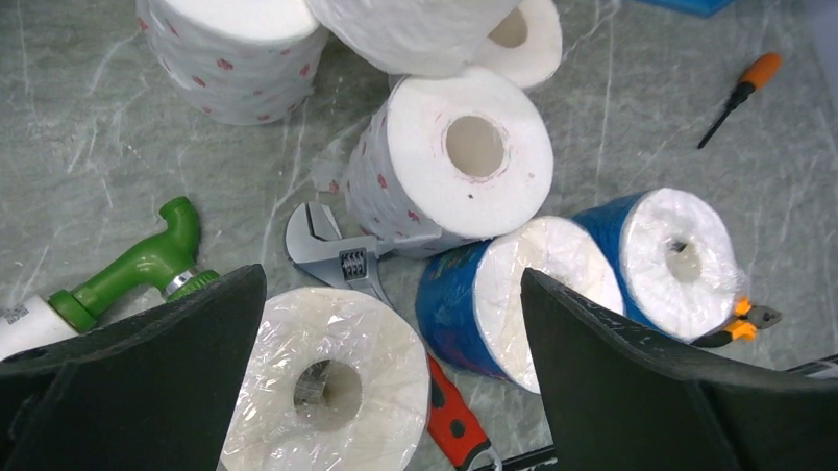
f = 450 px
Input: If grasping right here misses the plastic-wrapped roll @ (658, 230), should the retry be further to the left or right in the camera view? Answer in JSON.
Output: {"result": "right"}
Input: Which edge of the plastic-wrapped roll, left or right as the camera sees it, should a person grab to hold it at the end nearest the gripper? Answer in JSON.
Output: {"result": "left"}
